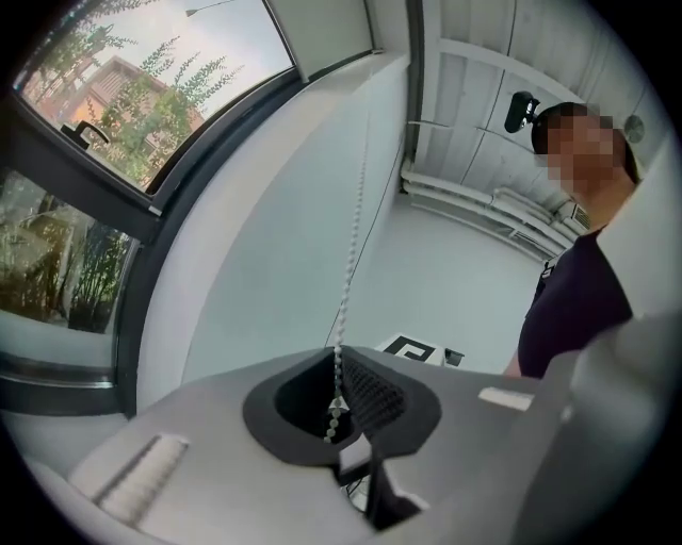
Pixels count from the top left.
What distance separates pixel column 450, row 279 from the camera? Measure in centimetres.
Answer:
153.9 cm from the camera.
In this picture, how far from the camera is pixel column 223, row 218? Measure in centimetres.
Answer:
It's roughly 23.2 cm from the lens.
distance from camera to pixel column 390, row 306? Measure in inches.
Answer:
About 61.5 in.
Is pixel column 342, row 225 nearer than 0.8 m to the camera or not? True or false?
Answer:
true
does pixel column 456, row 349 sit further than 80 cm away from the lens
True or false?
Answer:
true
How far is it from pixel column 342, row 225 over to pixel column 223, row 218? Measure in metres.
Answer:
About 0.395 m, straight-line.
